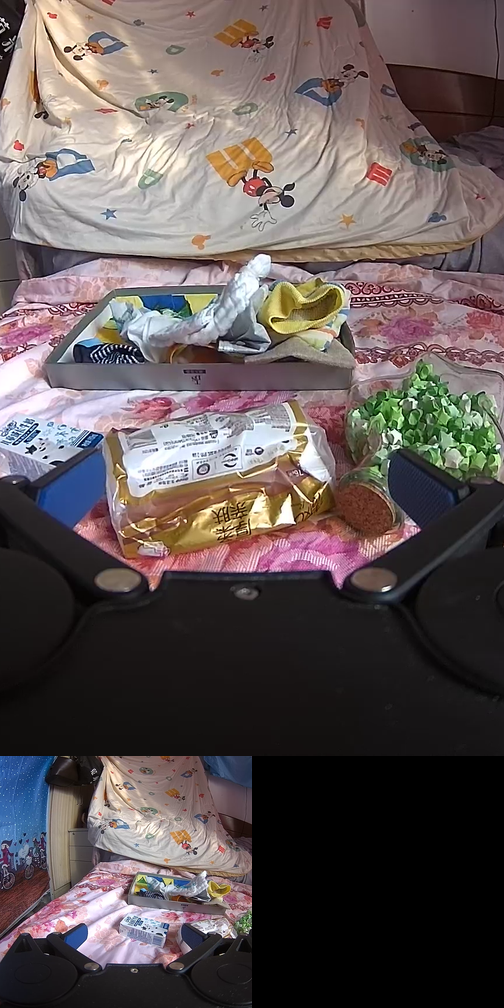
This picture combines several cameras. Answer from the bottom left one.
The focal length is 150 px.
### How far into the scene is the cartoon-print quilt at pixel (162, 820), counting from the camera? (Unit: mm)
848 millimetres.

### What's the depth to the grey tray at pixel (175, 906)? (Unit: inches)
18.2 inches.

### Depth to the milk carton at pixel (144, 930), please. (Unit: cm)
32.6 centimetres.

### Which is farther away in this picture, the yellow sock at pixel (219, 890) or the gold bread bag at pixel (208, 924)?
The yellow sock.

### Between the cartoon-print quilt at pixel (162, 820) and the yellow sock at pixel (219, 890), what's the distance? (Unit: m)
0.614 metres.

